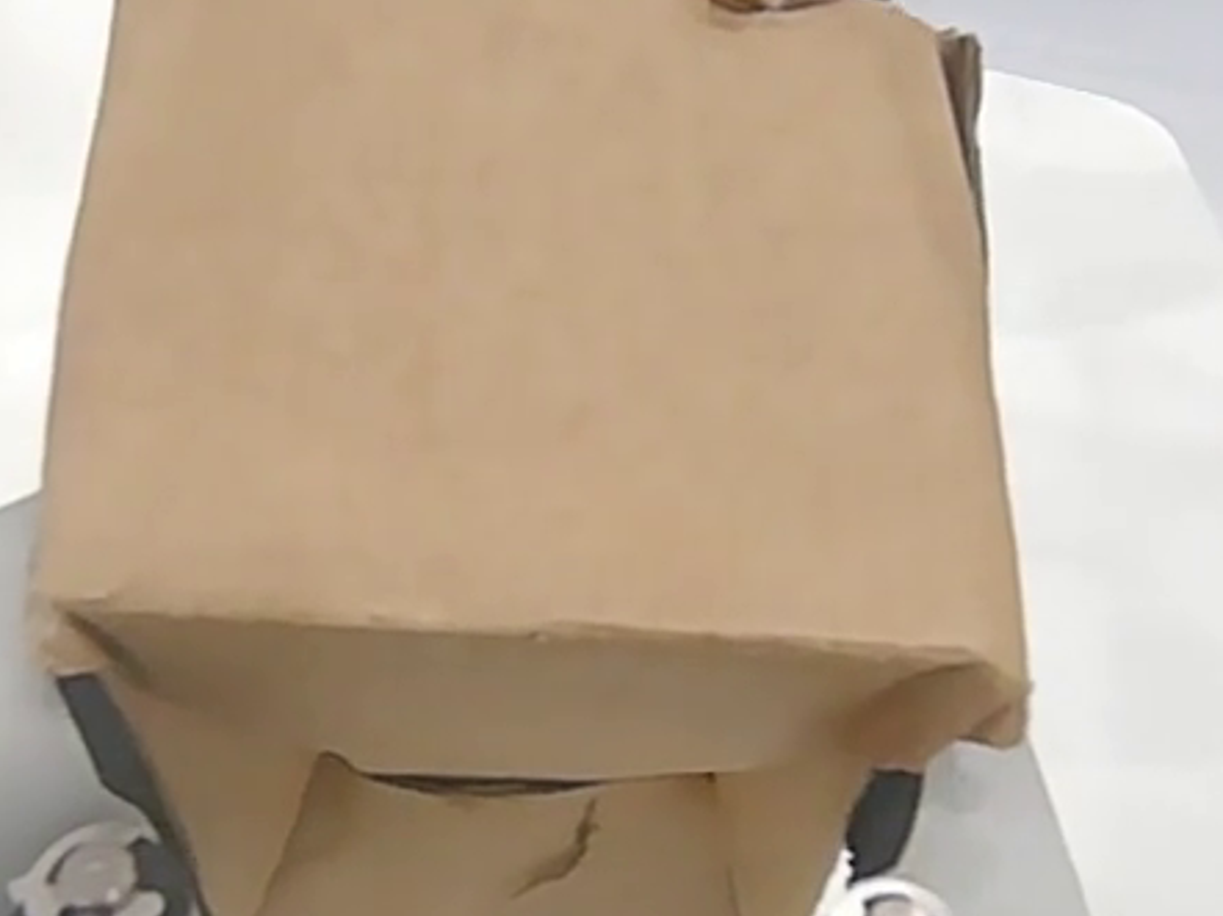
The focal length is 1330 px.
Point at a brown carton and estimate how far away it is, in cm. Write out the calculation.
Location: (527, 499)
Edges: (47, 441), (1005, 501)
Size in the image = sqrt((1005 - 47)**2 + (501 - 441)**2) = 960 px
Physical size ~ 7.2 cm
Distance = focal length * physical size / size in the image = 1330 * 7.2 / 960 = 10.0 cm
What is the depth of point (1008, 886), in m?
0.098
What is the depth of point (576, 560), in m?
0.092
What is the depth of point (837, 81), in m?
0.116
